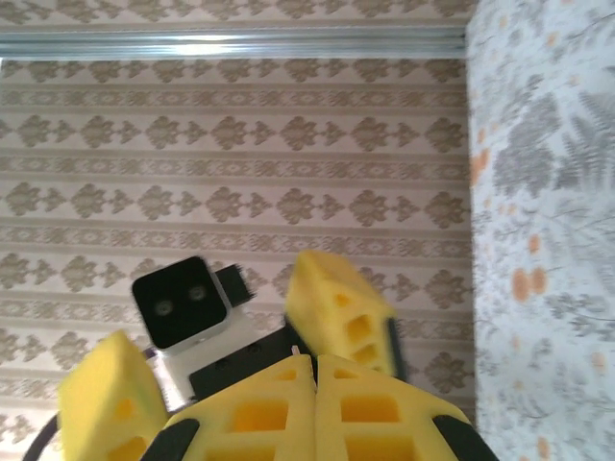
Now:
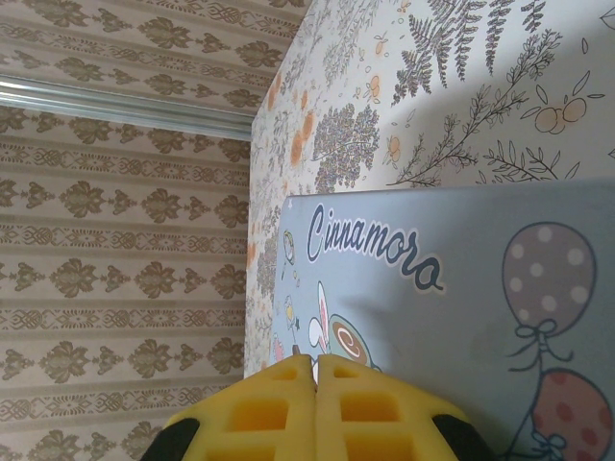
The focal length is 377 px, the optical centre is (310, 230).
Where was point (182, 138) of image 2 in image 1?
[386, 65]
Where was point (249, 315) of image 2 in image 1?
[480, 233]
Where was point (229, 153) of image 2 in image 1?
[436, 74]
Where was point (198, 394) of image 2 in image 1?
[417, 327]
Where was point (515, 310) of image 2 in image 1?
out of view
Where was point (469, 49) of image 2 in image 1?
out of view
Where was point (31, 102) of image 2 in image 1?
[254, 50]
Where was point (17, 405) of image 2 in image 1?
[257, 318]
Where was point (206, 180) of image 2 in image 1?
[413, 104]
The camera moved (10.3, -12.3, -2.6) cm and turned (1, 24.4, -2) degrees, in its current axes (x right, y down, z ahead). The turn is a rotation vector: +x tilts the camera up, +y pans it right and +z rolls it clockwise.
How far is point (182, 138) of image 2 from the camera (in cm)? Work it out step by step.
In image 1: (386, 65)
Lens distortion: small
With the camera's turn undone = (386, 65) rotated by (-1, -24.4, 2) degrees = (229, 72)
Disparity in y = 72 - 138 = -66 px
Pixels from centre = 72 - 230 = -158 px
Depth = (focal length × move down - pixels from centre × move ahead) / disparity = (377 × (-12.3) - (-158) × (-2.6)) / (-66) = (-4637.1 - 410.8) / (-66) = -5047.9 / (-66) = 76.5 cm
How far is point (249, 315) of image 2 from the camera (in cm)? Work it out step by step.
In image 1: (480, 233)
Lens distortion: small
With the camera's turn undone = (480, 233) rotated by (-1, -24.4, 2) degrees = (309, 242)
Disparity in y = 242 - 315 = -73 px
Pixels from centre = 242 - 230 = 12 px
Depth = (focal length × move down - pixels from centre × move ahead) / disparity = (377 × (-12.3) - 12 × (-2.6)) / (-73) = (-4637.1 - (-31.2)) / (-73) = -4605.9 / (-73) = 63.1 cm
